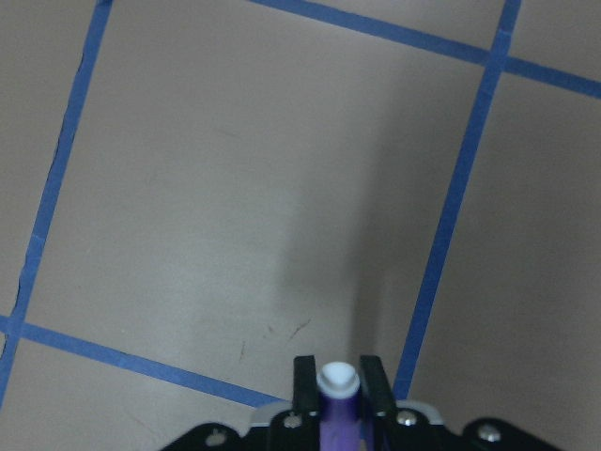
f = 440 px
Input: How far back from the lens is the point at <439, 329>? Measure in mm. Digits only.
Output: 268
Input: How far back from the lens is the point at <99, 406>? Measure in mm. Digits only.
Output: 273
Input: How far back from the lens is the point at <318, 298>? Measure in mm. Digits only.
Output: 269
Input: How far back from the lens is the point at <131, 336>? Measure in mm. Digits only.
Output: 272
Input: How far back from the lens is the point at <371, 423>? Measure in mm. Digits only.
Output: 114
